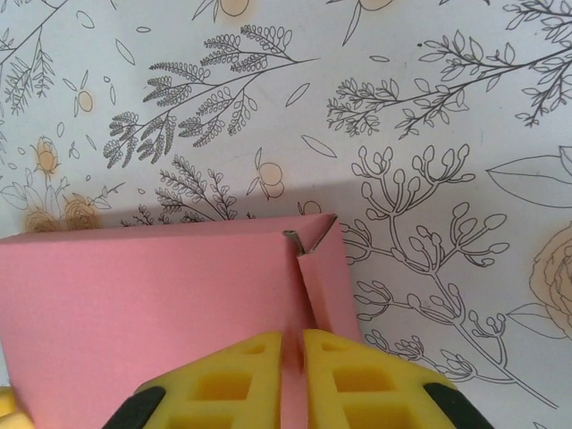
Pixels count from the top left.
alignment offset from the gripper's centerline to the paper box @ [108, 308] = 0.083 meters to the left, 0.034 meters down
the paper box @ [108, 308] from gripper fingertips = 0.106 meters
